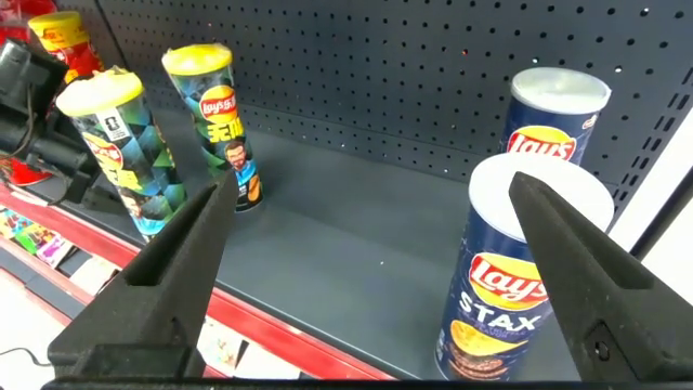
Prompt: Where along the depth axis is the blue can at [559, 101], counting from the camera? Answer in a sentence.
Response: It's 26.0cm away.

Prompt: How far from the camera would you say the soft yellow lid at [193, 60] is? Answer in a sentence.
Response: Its depth is about 34.8cm.

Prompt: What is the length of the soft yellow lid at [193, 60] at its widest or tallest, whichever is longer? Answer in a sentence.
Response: I make the soft yellow lid at [193, 60] about 6.7cm.

